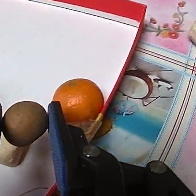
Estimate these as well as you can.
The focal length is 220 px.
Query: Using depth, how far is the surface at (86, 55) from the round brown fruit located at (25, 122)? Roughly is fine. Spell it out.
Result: eleven centimetres
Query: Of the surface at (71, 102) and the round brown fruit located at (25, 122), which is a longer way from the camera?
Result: the surface at (71, 102)
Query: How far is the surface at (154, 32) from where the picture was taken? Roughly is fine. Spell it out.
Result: twenty-two centimetres
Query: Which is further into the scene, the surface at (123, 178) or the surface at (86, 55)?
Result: the surface at (86, 55)
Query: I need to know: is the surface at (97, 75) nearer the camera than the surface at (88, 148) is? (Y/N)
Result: N
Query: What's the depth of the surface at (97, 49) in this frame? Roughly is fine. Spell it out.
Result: twenty-one centimetres
